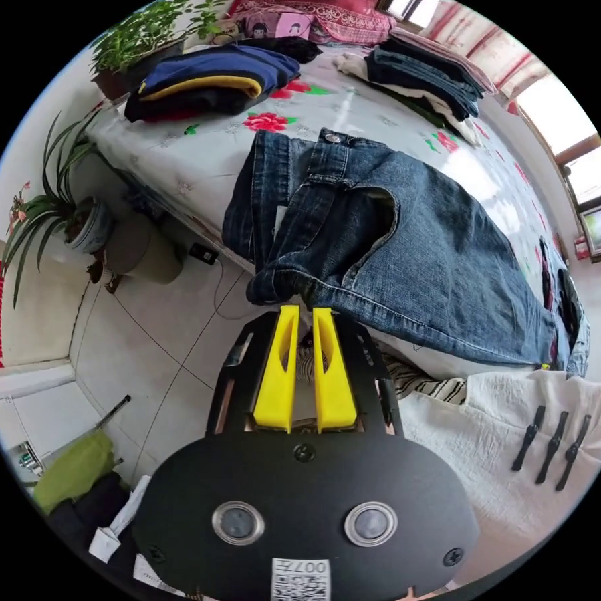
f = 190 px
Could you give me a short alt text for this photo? A fisheye view of a black gripper with yellow fingers reaching toward clothing on a surface with a floral cover.
How do pixel (265,398) and pixel (178,319) compare, which is closer to the camera? pixel (265,398)
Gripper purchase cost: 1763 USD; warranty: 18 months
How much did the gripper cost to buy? 1763 USD
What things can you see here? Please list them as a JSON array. ["gripper with yellow fingers", "jeans", "stacks of folded clothes", "floral cover", "potted plants", "tiled floor", "white cloth", "green cloth", "window"]
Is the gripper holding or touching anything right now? The yellow fingers are open right at the edge of the blue jeans and may be touching them, but they don't appear to have a firm grip.
